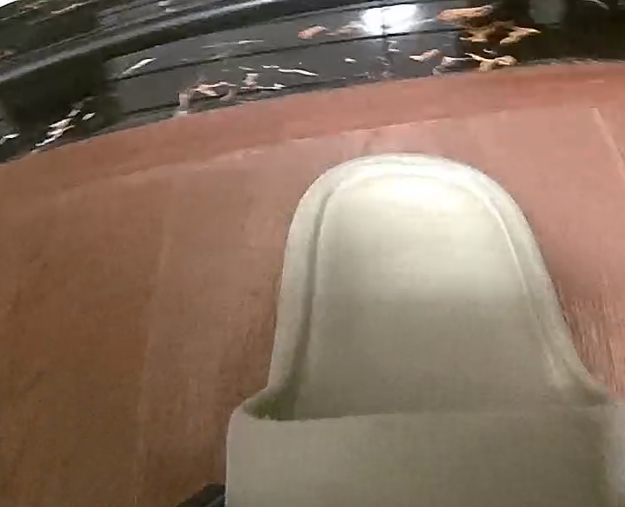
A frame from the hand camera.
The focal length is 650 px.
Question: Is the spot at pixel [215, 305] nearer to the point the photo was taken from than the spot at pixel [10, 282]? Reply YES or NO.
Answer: YES.

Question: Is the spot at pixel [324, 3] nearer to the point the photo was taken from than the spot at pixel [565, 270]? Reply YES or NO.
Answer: NO.

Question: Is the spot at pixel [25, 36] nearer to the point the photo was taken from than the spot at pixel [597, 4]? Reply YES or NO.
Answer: NO.

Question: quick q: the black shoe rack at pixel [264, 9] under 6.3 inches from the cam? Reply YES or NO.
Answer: NO.

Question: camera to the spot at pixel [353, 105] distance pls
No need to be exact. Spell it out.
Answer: Twelve inches.

